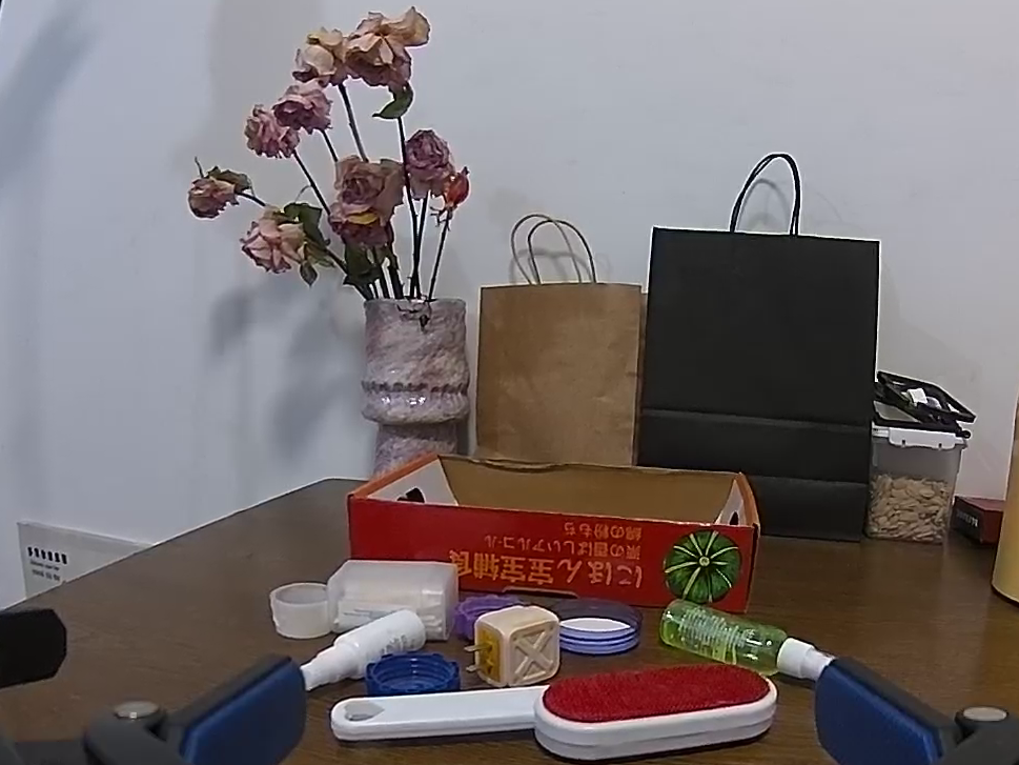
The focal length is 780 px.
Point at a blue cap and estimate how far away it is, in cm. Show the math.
Pixel: (394, 676)
Edge pixels: (364, 677), (458, 670)
Apparent size = √((458 - 364)² + (677 - 670)²) = 94 px
Physical size ≈ 5.4 cm
Distance = focal length × physical size / apparent size = 780 × 5.4 / 94 = 44.8 cm
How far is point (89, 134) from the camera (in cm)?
107.5
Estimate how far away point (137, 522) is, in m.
1.178
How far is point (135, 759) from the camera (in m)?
0.072
